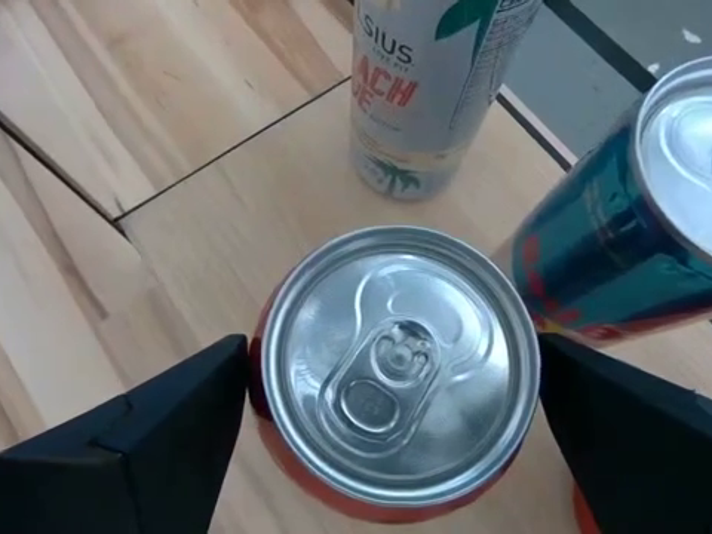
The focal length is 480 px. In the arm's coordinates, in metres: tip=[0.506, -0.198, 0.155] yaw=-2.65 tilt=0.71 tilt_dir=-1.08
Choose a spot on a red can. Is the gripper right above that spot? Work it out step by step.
Red can: pixel (392, 356)
Spot straight below the gripper: (397, 351)
Error right in the image ≈ -0.003 m
Error up in the image ≈ -0.003 m
Image right, in the arm's axes = (cos(yaw), sin(yaw)) = (cos(-2.65), sin(-2.65)) = (-0.882, -0.472)
Image up, in the arm's axes = (-sin(yaw), cos(yaw)) = (0.472, -0.882)
Move = error right × image right + error up × image up = -0.003 × (-0.882, -0.472) + (-0.003) × (0.472, -0.882) = (0.001, 0.004) m
Goal = tip + move = (0.506, -0.198) + (0.001, 0.004) = (0.507, -0.194) m
Length of the move = √(0.001² + 0.004²) = 0.004 m
Lined up (within 0.02 m)? 0.004 < 0.02, so yes
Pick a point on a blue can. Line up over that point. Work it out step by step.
Blue can: pixel (690, 223)
Spot straight below the gripper: (397, 351)
Error right in the image ≈ 0.056 m
Error up in the image ≈ 0.021 m
Image right, in the arm's axes = (cos(yaw), sin(yaw)) = (cos(-2.65), sin(-2.65)) = (-0.882, -0.472)
Image up, in the arm's axes = (-sin(yaw), cos(yaw)) = (0.472, -0.882)
Move = error right × image right + error up × image up = 0.056 × (-0.882, -0.472) + 0.021 × (0.472, -0.882) = (-0.039, -0.045) m
Goal = tip + move = (0.506, -0.198) + (-0.039, -0.045) = (0.467, -0.243) m
Length of the move = √((-0.039)² + (-0.045)²) = 0.060 m
Lined up already (within 0.02 m)? 0.060 ≥ 0.02, so no
